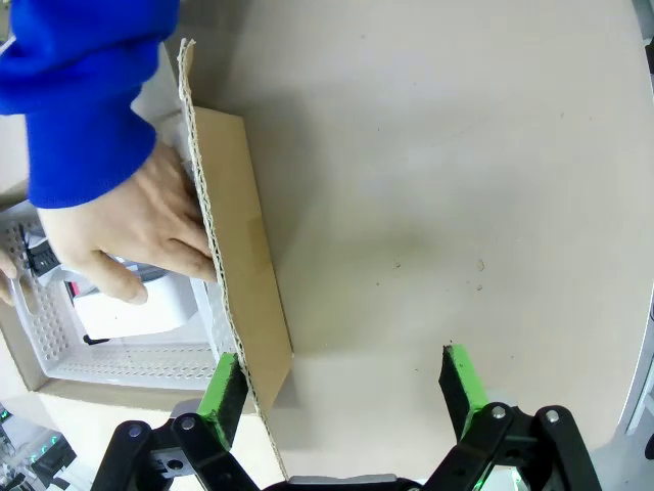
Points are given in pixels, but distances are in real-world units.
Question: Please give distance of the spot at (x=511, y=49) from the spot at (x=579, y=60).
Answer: Around 2.9 inches

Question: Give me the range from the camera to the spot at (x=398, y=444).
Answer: Around 15.4 inches

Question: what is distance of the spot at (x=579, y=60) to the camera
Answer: Around 10.0 inches

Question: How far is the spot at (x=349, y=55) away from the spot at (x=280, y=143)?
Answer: Around 4.0 inches

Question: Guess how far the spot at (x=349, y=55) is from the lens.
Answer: Around 11.5 inches

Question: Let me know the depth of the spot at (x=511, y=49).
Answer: Around 10.5 inches

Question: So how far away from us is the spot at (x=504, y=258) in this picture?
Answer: Around 12.5 inches

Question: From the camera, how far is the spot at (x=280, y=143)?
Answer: Around 12.7 inches

